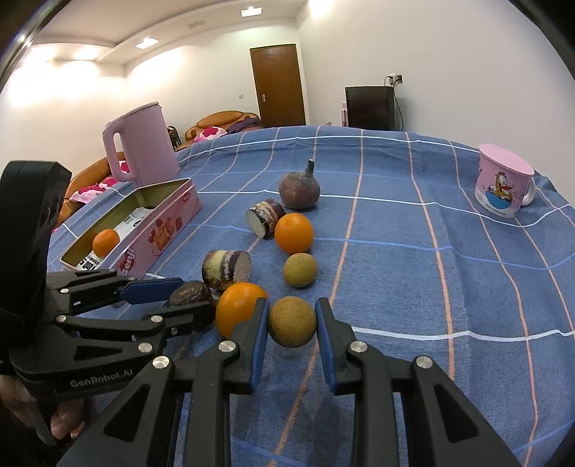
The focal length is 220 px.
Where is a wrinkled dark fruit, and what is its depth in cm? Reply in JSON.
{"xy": [298, 190], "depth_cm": 24.0}
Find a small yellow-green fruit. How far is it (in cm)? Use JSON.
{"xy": [300, 268], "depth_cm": 16.1}
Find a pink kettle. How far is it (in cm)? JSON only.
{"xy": [148, 149], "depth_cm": 41.7}
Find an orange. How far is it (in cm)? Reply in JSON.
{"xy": [236, 304], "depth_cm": 13.0}
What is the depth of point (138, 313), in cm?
16.1
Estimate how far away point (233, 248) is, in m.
0.219
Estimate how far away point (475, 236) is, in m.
0.185
